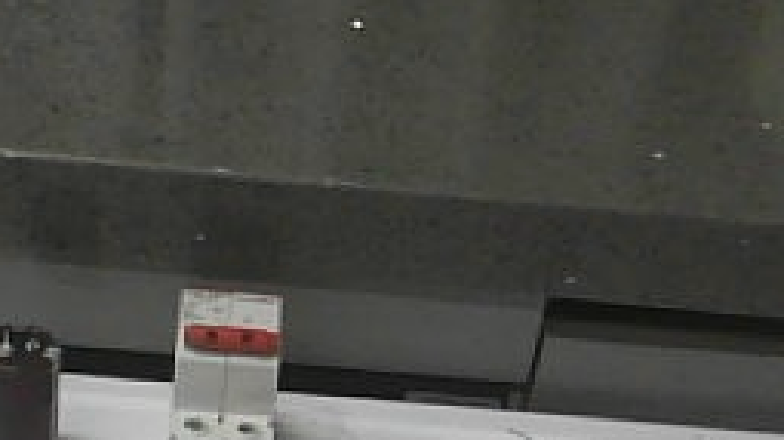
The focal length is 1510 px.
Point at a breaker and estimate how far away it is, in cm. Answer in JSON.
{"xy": [232, 330], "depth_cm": 50.9}
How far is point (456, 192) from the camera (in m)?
0.552
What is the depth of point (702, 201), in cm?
55.8
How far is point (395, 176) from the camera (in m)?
0.558
